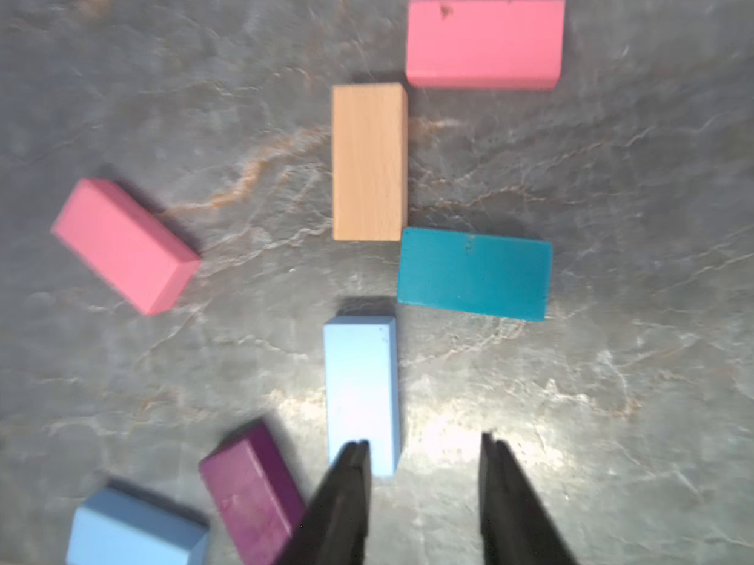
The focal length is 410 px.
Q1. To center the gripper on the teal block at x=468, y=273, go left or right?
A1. right

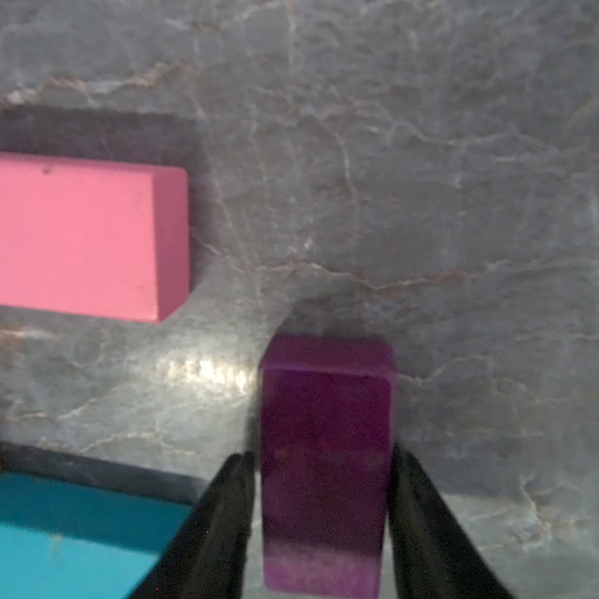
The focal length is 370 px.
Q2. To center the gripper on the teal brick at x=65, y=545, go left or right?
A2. left

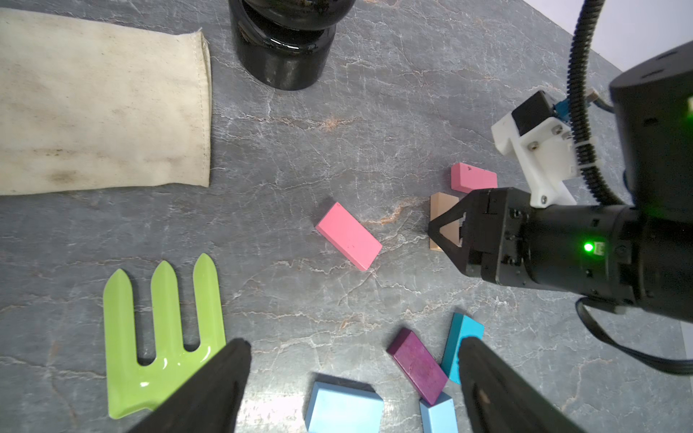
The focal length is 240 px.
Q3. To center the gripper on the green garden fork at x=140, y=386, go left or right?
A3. left

